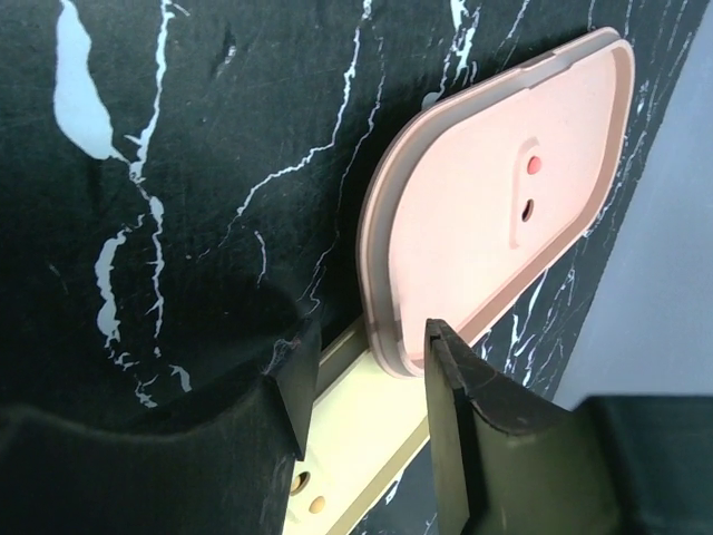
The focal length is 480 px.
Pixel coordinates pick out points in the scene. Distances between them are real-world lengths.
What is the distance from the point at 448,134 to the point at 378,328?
62mm

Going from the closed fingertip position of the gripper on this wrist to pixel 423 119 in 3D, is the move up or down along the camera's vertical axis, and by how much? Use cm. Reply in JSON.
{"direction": "up", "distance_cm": 6.0}

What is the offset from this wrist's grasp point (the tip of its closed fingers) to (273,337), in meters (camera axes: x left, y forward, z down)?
(0.029, 0.000, 0.002)

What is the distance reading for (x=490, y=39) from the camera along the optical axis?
159 millimetres

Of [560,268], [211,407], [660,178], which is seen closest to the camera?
[211,407]

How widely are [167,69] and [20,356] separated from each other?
0.214ft

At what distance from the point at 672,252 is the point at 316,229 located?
33.0cm

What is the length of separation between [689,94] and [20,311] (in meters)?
0.391

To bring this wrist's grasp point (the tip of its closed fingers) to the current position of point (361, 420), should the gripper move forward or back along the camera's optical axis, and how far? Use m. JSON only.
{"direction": "forward", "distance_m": 0.046}

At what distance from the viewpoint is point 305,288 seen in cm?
15.0

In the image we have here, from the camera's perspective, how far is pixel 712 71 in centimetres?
30.8

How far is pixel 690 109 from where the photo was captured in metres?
0.321

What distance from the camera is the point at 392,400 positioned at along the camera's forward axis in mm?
210

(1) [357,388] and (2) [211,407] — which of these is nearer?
(2) [211,407]

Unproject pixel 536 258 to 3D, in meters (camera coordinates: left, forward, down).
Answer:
(-0.089, 0.233, -0.005)

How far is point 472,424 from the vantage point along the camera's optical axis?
0.068 m

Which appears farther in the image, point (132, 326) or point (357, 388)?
point (357, 388)

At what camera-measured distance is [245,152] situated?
0.117m

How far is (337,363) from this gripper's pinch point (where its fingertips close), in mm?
22

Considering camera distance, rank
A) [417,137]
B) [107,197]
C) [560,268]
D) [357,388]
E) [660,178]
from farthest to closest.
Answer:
[660,178] > [560,268] > [357,388] > [417,137] > [107,197]

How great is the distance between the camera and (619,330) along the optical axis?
39.5cm

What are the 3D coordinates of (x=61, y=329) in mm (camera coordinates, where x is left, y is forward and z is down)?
(62, 106, 13)

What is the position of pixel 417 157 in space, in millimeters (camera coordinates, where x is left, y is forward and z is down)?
(-17, 135, -31)

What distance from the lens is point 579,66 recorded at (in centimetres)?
18.9

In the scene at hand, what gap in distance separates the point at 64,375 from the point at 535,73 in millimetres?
166

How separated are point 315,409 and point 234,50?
0.111 metres

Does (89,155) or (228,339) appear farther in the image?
(228,339)
